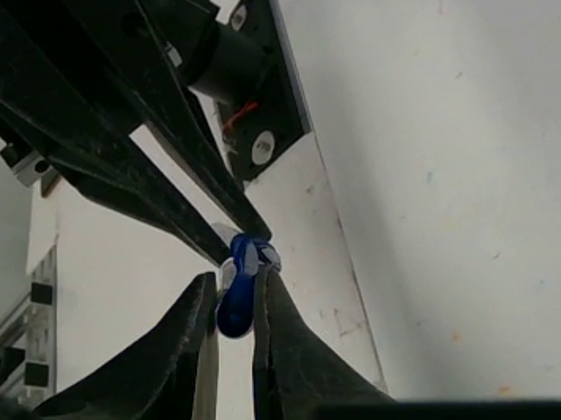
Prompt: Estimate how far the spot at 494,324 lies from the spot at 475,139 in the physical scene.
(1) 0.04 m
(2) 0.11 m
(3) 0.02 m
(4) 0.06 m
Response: 2

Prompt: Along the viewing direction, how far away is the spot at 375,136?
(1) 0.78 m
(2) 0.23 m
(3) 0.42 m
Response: 3

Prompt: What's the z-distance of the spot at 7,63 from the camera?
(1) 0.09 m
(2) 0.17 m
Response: 2

